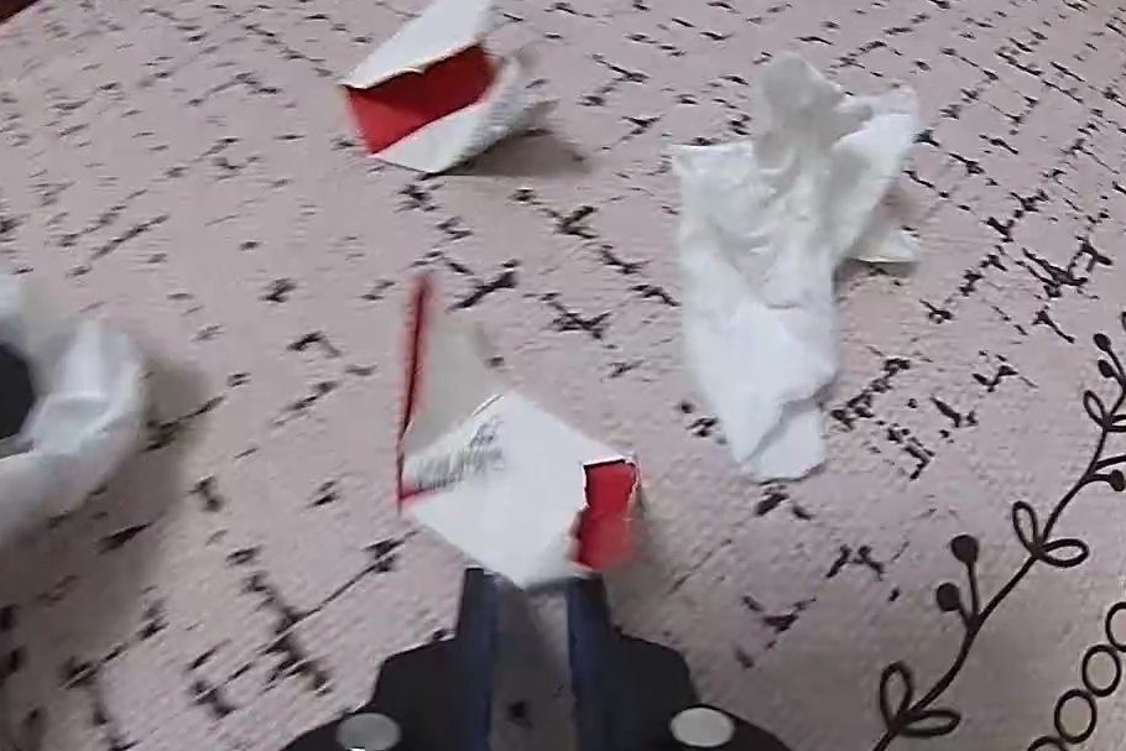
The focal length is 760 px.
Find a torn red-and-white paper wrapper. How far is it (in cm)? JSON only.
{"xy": [499, 478], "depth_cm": 14.8}
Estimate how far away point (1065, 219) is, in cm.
17.9
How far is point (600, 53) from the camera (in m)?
0.240
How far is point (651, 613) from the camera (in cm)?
13.0
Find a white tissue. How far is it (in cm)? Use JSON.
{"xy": [781, 203], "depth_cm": 14.6}
